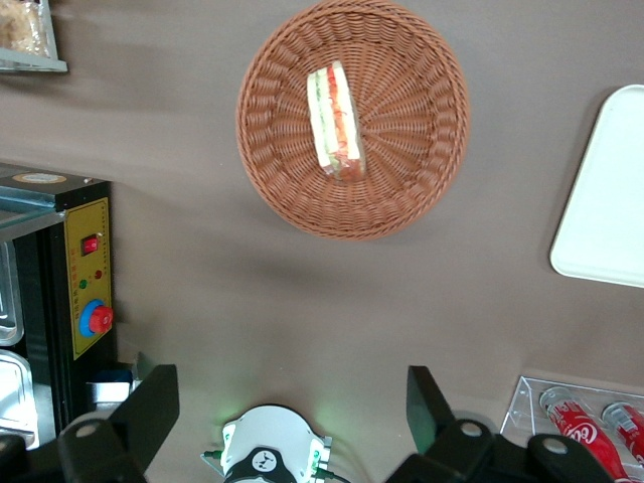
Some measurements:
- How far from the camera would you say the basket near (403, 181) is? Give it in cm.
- Roughly 54.9 centimeters.
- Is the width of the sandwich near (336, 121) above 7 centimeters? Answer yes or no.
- No.
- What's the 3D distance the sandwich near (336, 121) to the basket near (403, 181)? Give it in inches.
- Roughly 6.0 inches.
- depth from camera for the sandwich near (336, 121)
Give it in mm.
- Roughly 444 millimeters.
